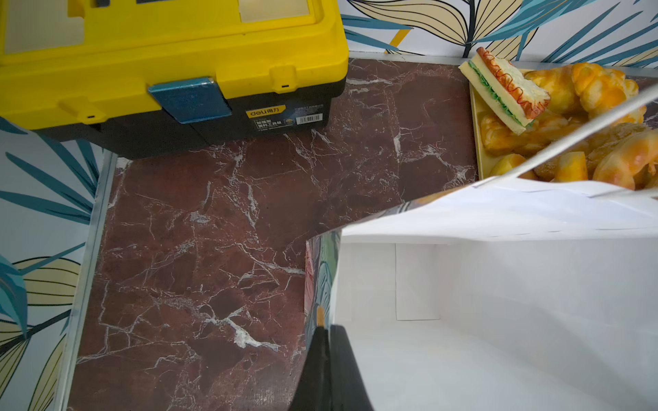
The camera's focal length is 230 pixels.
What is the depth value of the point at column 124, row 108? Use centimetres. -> 24.2 cm or so.
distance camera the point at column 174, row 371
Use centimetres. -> 32.3 cm.
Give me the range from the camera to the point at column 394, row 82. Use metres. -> About 0.430 m.
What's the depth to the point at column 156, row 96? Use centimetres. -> Looks like 23.7 cm.
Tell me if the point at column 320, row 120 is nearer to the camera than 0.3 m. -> no
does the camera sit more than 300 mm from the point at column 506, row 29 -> yes
